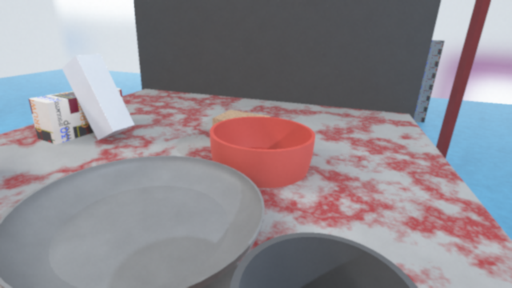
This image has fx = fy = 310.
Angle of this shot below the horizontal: 21 degrees
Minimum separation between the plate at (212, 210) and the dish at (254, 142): 7 mm
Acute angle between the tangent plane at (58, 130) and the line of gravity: 0 degrees
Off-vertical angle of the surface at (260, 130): 4 degrees
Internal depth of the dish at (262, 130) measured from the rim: 49 mm
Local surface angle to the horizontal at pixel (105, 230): 0 degrees
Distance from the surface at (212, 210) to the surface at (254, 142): 191 mm
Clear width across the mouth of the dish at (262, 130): 133 mm
